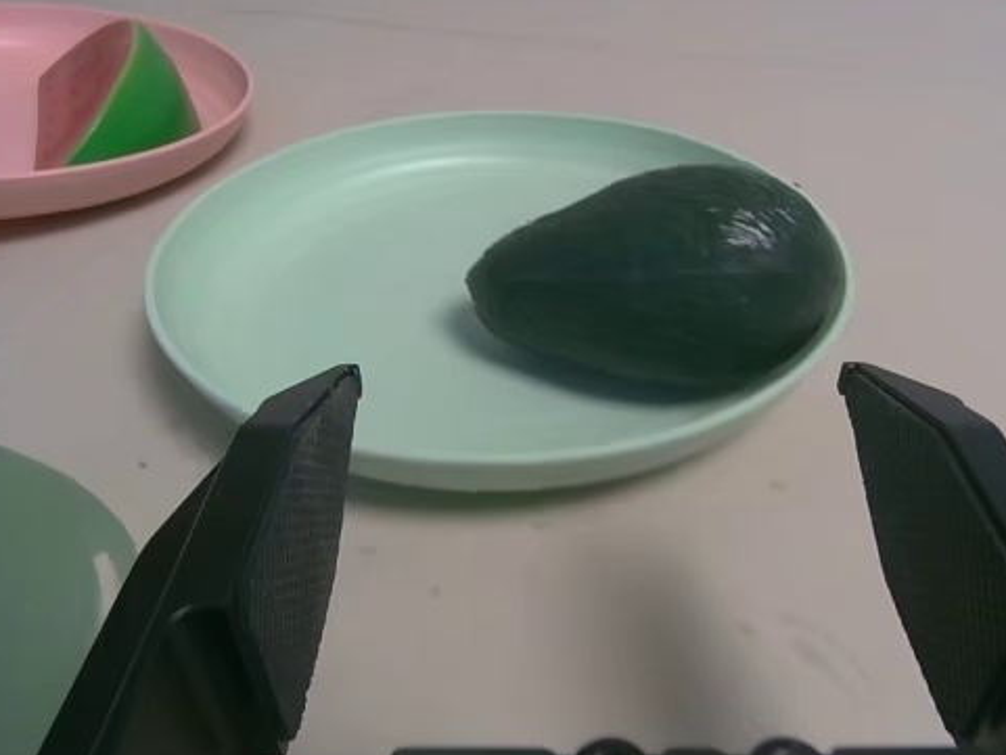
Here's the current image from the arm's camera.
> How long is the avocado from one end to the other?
Taking its longest dimension, the avocado measures about 3.6 inches.
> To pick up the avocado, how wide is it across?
The width of the avocado is 2.2 inches.
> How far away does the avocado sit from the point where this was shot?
The distance from the camera to the avocado comes out to 7.5 inches.
